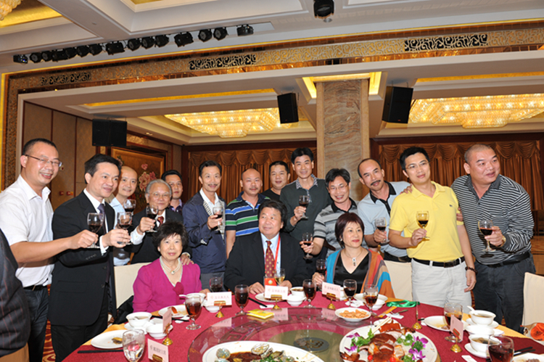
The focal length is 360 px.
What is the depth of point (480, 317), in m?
1.714
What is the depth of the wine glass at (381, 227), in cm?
234.0
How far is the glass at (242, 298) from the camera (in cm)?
189.3
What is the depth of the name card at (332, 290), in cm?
198.5
